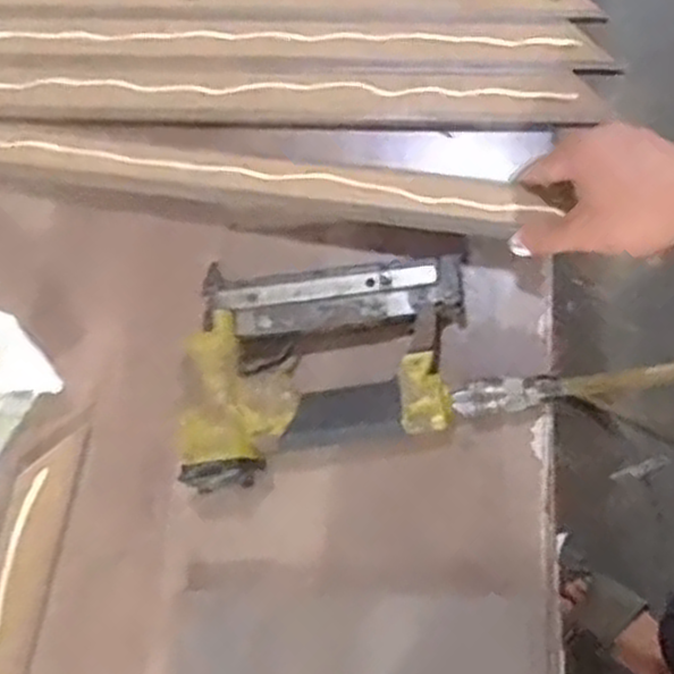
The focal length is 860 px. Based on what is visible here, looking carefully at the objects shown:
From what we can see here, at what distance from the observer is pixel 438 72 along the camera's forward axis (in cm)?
63.4

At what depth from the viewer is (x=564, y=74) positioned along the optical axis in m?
0.61

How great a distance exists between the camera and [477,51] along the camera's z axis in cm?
63.0

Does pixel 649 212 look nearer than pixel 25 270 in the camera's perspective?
Yes

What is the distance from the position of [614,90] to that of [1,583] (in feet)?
4.70

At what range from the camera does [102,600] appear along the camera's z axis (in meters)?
0.61

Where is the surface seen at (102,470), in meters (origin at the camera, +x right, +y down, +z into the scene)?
(-0.156, 0.089, 0.631)

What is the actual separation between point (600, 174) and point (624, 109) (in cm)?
119.6

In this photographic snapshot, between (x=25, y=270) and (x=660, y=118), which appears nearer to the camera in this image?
(x=25, y=270)

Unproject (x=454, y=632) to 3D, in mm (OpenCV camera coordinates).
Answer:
(76, 183, 548)

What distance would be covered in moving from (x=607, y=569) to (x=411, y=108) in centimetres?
102.1

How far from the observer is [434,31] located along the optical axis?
0.64 meters

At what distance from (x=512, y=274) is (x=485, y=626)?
0.764 feet

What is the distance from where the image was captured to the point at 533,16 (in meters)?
0.63

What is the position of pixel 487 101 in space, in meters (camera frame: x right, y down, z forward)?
(0.114, -0.178, 0.624)

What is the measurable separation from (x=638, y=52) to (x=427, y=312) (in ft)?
4.22

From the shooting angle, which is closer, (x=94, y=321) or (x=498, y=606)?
(x=498, y=606)

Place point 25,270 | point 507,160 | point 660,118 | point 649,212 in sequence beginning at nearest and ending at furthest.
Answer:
point 649,212 < point 507,160 < point 25,270 < point 660,118

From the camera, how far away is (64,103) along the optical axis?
67.9cm

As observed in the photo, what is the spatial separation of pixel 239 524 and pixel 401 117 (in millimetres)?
311

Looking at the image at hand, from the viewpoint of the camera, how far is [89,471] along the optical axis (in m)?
0.63

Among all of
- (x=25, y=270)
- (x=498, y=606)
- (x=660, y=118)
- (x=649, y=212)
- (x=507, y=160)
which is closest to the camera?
(x=649, y=212)

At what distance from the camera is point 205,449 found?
572 mm
